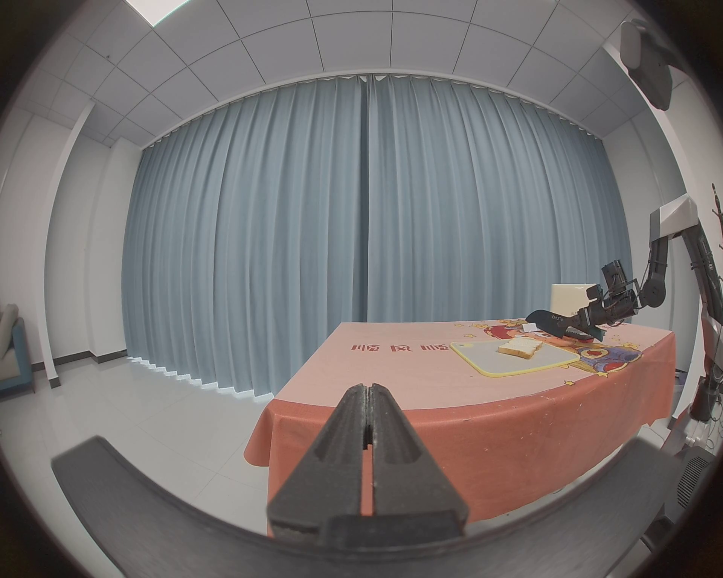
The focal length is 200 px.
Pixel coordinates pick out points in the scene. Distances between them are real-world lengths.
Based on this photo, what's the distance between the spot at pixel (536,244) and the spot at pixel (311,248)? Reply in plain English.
Estimated: 1.69 m.
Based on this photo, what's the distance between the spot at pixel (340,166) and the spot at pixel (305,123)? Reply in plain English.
Estimated: 0.56 m.
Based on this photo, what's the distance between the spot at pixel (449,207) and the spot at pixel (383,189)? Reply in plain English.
Estimated: 0.48 m.
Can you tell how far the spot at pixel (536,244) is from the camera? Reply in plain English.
It's about 1.18 m away.
